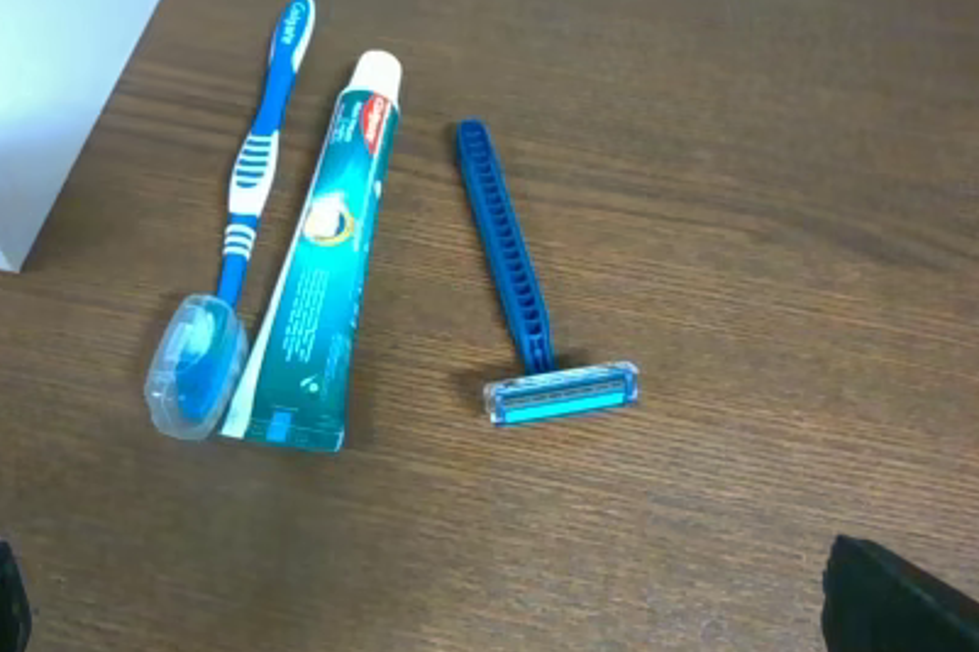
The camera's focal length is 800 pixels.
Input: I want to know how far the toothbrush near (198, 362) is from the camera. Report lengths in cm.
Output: 21.4 centimeters
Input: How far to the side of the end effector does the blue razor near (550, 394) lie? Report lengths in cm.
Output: right 3.9 centimeters
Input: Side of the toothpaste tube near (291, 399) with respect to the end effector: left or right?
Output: left
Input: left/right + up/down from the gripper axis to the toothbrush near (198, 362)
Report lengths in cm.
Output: left 5.6 centimeters; down 3.4 centimeters
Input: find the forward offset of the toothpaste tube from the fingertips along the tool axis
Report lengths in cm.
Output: 11.6 centimeters
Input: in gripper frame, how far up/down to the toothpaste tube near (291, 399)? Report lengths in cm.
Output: down 4.6 centimeters
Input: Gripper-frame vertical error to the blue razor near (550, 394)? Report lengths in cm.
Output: down 4.4 centimeters
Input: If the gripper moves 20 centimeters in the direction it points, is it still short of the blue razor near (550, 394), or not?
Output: no
